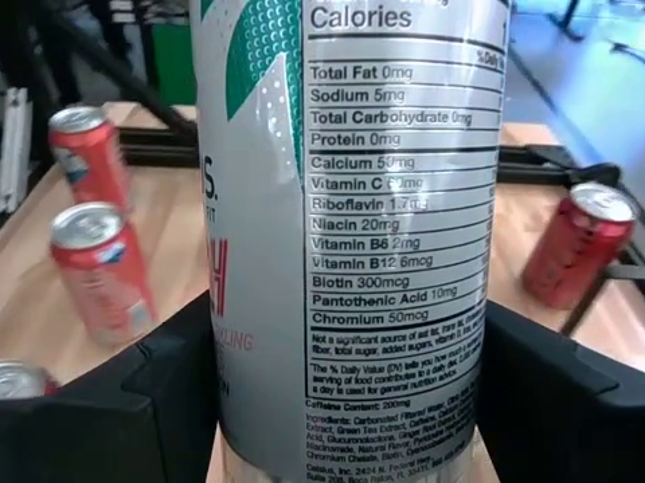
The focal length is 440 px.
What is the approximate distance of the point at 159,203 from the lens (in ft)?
1.815

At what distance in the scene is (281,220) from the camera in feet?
0.218

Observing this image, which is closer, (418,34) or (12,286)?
(418,34)

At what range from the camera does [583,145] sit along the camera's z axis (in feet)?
7.493

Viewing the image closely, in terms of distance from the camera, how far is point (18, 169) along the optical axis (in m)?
0.538

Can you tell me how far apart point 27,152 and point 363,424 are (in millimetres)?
638

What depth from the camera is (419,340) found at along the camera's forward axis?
0.233ft

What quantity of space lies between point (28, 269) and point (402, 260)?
0.508 m

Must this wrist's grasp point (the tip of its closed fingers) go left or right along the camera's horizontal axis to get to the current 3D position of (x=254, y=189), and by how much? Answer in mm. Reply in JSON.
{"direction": "left", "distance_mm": 18}

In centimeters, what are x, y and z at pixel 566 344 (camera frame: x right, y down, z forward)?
(4.2, 1.8, 7.6)

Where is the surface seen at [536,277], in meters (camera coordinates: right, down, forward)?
(0.218, 0.036, 0.447)

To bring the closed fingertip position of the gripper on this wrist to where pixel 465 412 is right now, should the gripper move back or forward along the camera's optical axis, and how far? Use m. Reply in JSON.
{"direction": "back", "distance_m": 0.028}

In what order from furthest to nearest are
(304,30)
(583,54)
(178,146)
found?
(583,54), (178,146), (304,30)

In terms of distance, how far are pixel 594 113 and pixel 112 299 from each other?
2.983m

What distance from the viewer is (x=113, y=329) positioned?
0.374 meters

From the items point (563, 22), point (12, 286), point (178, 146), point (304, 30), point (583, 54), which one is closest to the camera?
point (304, 30)

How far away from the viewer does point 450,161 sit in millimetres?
67

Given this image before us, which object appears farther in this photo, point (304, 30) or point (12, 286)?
point (12, 286)

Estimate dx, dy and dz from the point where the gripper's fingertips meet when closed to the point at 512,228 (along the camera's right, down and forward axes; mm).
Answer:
(232, -34, 446)

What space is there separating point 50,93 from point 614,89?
339.4cm

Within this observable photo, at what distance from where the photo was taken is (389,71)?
6.1 centimetres

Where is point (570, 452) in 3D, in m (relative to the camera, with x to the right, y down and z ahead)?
(0.037, 0.031, 0.065)

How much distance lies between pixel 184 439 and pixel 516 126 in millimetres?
821

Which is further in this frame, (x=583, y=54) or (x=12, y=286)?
(x=583, y=54)

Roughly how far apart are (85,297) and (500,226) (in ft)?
1.555

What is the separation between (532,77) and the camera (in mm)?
3006

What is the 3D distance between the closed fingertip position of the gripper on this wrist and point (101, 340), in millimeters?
350
